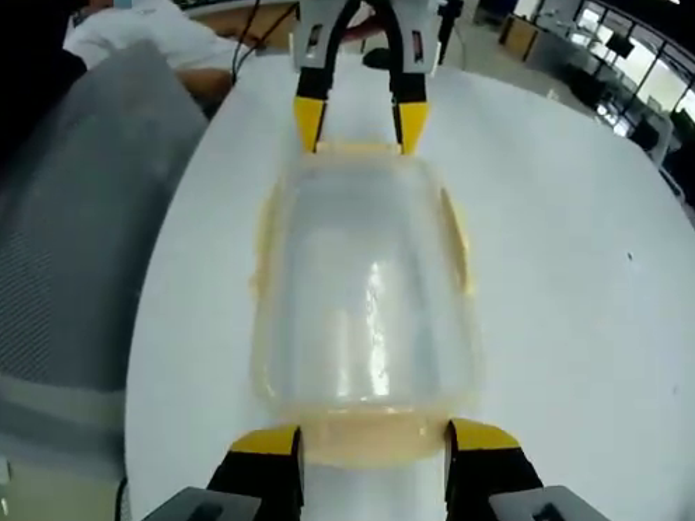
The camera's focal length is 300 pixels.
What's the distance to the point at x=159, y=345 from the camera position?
Around 19.7 centimetres

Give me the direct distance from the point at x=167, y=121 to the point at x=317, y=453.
Around 39.0 centimetres

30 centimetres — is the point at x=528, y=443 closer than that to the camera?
Yep

